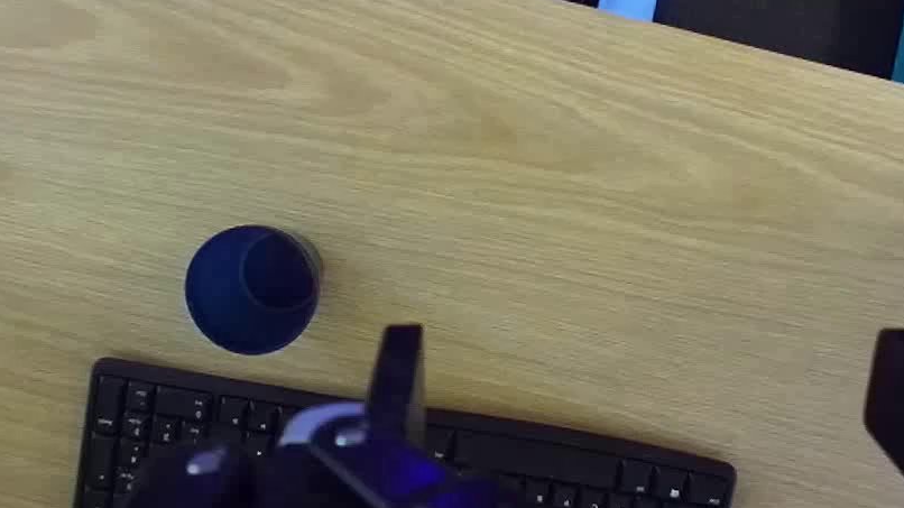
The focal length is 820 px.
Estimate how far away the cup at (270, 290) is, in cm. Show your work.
True size ≈ 8.6 cm
Opposite edges: (184, 290), (319, 290)
Size in the image = 319 - 184 = 135 px
Distance = focal length * true size / size in the image = 820 * 8.6 / 135 = 52.2 cm
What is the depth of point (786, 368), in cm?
58.6
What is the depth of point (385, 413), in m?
0.125
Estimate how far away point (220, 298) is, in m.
0.513
